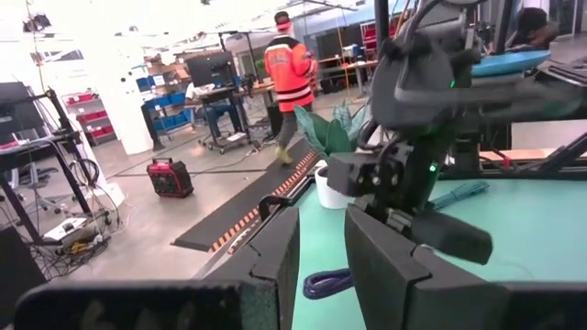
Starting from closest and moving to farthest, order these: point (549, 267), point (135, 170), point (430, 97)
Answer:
point (430, 97) → point (549, 267) → point (135, 170)

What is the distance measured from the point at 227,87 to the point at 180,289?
14.695 feet

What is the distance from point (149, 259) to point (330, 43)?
448.5 centimetres

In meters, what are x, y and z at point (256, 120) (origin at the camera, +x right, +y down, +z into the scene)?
(-0.665, -0.794, 4.947)

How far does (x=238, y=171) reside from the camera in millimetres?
3494

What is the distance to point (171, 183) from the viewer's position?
121.01 inches

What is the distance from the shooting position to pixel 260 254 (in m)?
0.07

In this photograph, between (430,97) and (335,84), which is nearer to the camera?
(430,97)

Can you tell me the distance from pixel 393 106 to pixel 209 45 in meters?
5.68

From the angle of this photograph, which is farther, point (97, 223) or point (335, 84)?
point (335, 84)

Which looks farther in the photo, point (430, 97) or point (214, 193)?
point (214, 193)

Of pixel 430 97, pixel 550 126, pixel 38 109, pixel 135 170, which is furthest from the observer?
pixel 135 170

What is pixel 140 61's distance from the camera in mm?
4991

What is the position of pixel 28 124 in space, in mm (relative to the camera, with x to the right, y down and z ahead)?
(-2204, -363, 2420)

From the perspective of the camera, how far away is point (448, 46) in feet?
0.89

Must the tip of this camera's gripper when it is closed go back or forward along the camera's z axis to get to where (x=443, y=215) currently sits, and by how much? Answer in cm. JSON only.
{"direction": "forward", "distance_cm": 14.7}

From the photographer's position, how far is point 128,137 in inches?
197.36

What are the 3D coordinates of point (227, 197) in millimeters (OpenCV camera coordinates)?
(-671, 283, 2877)

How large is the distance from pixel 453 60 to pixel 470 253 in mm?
167

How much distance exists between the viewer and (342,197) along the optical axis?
24.74 inches

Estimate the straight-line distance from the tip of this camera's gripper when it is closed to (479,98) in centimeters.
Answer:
19.0

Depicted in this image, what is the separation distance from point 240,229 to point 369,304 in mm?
2258

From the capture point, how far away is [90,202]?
2.89 meters

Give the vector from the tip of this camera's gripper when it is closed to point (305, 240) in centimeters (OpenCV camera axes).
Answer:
(0.8, 11.7, 45.0)

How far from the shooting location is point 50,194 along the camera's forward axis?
3.29 m

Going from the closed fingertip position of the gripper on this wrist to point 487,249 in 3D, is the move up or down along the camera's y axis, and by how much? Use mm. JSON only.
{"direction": "down", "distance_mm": 47}

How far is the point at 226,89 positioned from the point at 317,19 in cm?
224.0
